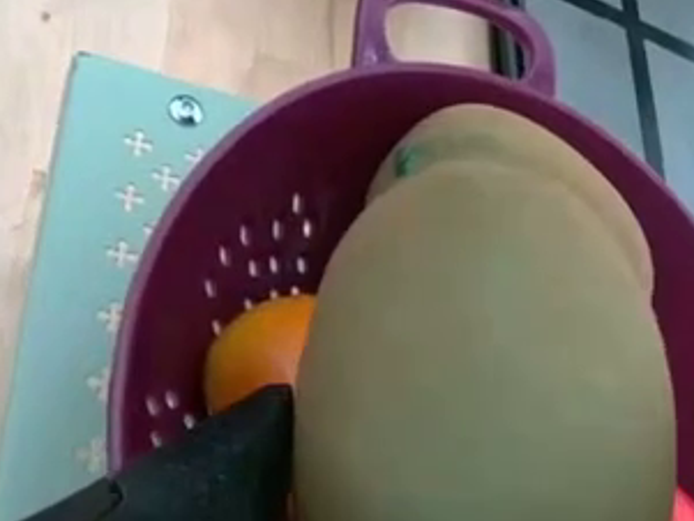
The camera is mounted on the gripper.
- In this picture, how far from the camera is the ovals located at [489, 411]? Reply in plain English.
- The range from the camera to the ovals located at [489, 411] is 8.6 cm.
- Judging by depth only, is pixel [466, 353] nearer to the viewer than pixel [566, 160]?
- Yes
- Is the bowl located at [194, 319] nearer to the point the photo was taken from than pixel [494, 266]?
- No
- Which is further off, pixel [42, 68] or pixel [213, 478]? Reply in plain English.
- Checking pixel [42, 68] against pixel [213, 478], the farther from the camera turns out to be pixel [42, 68].
